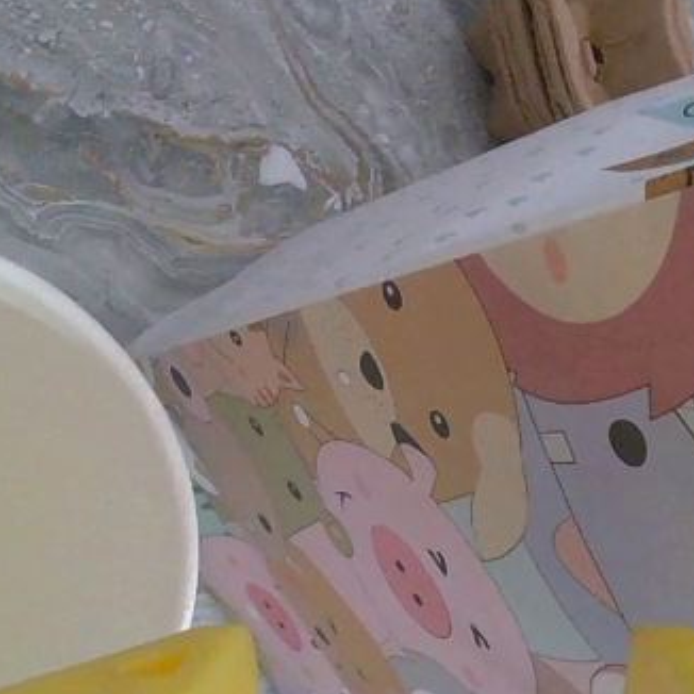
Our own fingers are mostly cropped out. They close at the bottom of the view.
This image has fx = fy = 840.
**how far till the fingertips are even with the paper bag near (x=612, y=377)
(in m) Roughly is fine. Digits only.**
0.04

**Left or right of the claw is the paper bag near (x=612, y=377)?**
right

